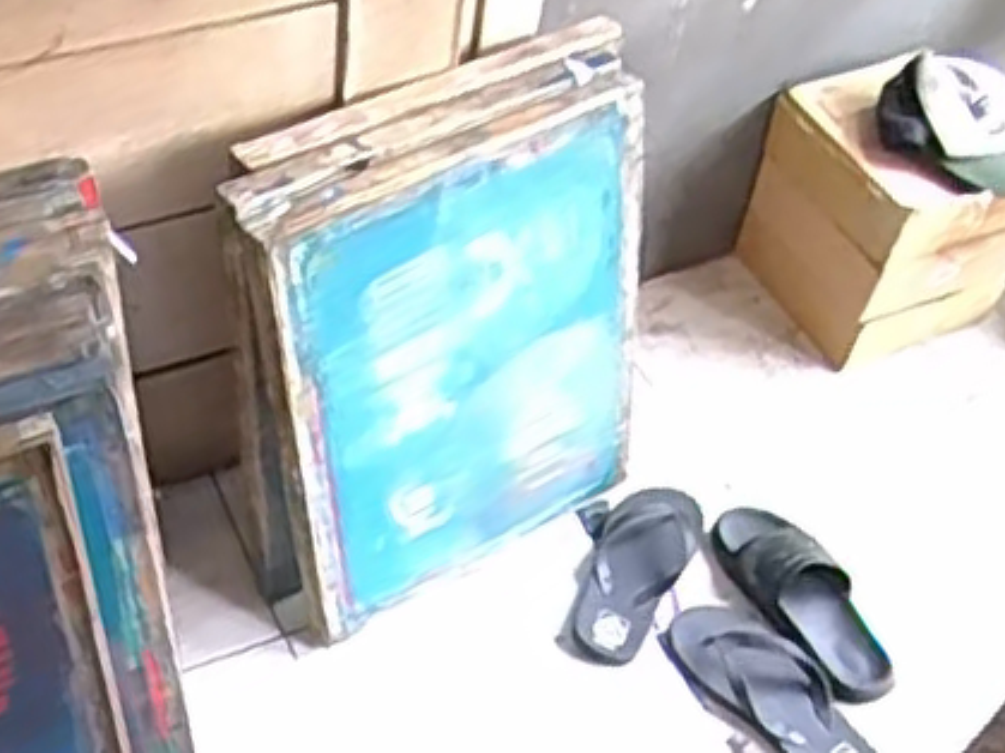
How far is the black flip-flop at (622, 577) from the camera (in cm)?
161.4
